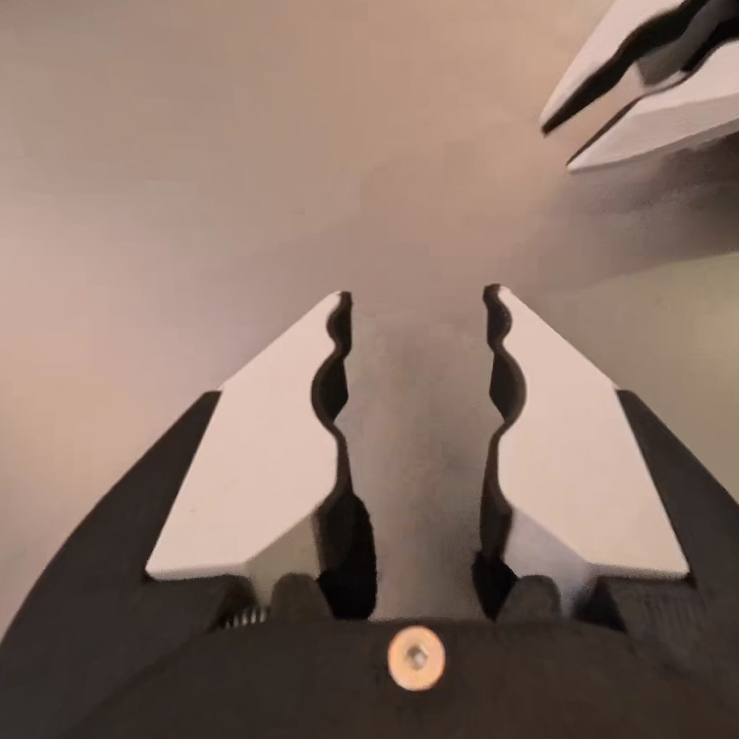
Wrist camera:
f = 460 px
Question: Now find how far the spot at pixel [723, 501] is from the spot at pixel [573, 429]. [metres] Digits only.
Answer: 0.024

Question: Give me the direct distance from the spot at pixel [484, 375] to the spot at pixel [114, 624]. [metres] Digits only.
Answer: 0.141

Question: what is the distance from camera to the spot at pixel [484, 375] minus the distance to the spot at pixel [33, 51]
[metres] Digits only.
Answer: -0.070

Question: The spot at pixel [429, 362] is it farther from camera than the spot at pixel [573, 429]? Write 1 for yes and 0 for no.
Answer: 1

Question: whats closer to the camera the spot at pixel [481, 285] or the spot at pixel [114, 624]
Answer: spot at pixel [114, 624]

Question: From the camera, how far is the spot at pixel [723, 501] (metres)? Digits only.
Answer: 0.066

